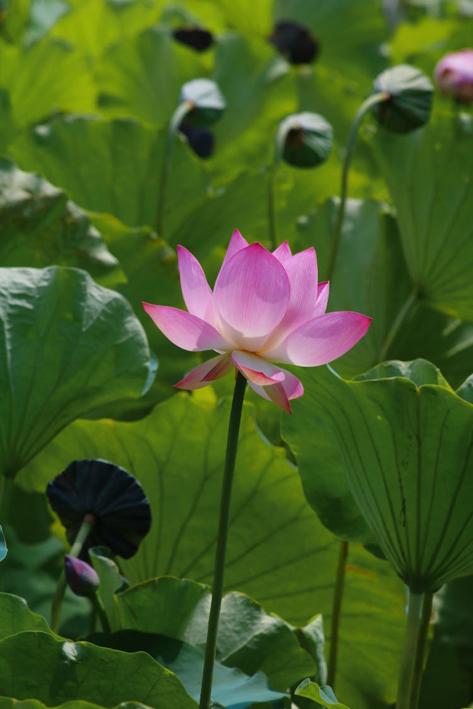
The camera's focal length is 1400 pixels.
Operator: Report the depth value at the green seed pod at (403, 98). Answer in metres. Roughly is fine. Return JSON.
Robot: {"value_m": 1.86}
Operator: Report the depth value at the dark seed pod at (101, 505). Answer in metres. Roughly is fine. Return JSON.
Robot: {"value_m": 1.39}
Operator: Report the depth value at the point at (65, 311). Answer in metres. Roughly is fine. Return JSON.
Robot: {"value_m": 1.50}
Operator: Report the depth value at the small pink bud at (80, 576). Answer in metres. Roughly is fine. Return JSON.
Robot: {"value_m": 1.30}
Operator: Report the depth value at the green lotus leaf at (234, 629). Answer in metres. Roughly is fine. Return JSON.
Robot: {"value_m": 1.39}
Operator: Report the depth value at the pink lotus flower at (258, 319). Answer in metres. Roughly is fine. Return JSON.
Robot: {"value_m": 1.15}
